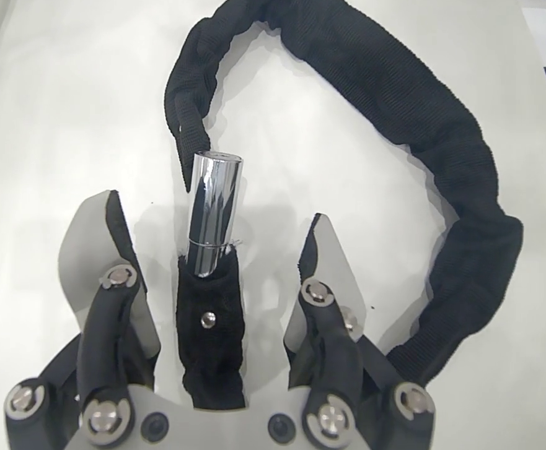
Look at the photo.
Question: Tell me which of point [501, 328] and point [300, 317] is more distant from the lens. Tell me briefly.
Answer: Point [501, 328] is more distant.

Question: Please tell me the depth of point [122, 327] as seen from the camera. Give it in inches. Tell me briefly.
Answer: Close to 2.7 inches.

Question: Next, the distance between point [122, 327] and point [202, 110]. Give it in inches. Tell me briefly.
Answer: 4.3 inches or so.

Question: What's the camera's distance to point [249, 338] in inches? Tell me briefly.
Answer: Roughly 5.6 inches from the viewpoint.

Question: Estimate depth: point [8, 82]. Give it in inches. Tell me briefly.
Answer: 5.6 inches, roughly.

